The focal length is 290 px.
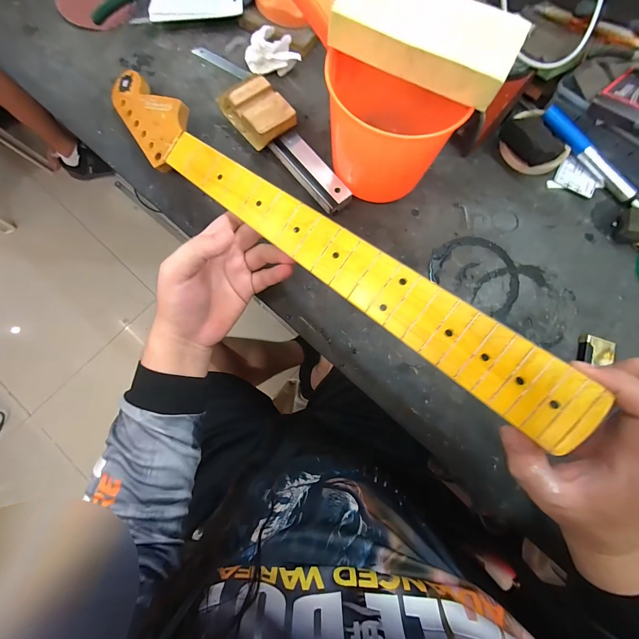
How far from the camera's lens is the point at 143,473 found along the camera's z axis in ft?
0.96

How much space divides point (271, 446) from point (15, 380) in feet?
4.16

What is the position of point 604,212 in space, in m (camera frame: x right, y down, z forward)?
(0.395, -0.149, 0.399)

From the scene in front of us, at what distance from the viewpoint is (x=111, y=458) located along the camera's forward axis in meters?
0.30

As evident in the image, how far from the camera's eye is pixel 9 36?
44.1cm

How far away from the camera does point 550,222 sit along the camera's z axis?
396 millimetres

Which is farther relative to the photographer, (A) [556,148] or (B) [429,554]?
(A) [556,148]

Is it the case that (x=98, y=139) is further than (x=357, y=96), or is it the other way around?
(x=98, y=139)

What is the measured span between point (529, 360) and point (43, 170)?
178.6 centimetres

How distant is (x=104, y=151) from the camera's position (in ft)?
1.33

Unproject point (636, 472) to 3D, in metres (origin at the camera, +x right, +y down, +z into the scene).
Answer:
(0.208, 0.101, 0.188)

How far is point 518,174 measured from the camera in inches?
15.97

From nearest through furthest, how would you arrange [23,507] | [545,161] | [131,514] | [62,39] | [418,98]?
[131,514]
[418,98]
[545,161]
[62,39]
[23,507]

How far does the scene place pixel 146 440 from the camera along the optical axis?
29.6 cm

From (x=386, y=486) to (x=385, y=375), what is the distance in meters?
0.16

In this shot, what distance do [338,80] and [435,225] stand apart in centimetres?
21.2

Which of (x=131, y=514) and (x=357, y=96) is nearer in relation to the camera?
(x=131, y=514)

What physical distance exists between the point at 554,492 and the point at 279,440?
375 millimetres

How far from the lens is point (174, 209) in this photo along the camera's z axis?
388 millimetres

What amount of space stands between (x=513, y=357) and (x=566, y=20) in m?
0.50

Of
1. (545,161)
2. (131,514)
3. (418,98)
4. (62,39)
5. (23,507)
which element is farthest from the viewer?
(23,507)

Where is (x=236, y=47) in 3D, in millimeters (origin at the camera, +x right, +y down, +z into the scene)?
(-128, -422, 445)

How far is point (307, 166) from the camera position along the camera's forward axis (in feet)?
1.27
